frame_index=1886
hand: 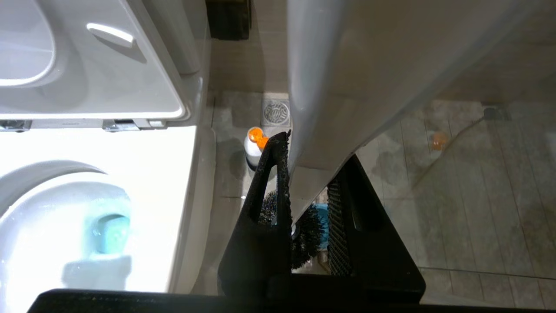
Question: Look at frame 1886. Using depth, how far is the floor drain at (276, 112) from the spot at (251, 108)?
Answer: ~8.5 centimeters

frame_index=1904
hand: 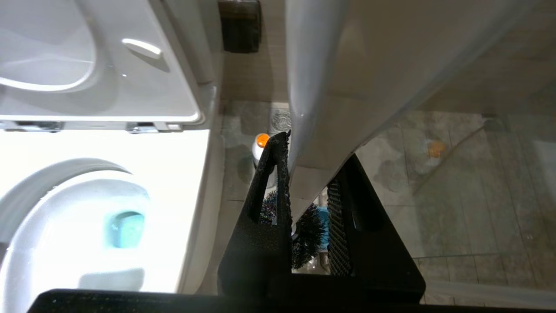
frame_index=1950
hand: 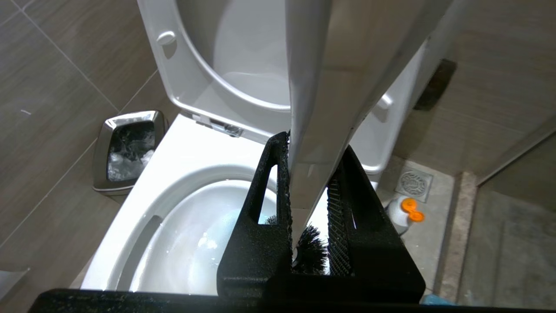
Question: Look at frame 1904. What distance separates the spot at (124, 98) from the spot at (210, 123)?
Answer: ~13.9 centimeters

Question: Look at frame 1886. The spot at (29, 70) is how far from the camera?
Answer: ~33.8 centimeters

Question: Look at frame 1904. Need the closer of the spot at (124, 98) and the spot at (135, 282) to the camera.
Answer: the spot at (124, 98)

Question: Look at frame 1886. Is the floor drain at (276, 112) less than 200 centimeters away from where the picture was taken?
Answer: yes

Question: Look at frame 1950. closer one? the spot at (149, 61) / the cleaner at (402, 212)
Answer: the cleaner at (402, 212)

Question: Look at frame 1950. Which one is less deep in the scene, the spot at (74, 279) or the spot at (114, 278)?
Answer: the spot at (114, 278)

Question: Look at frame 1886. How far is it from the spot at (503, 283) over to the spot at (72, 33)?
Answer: ~107.3 centimeters

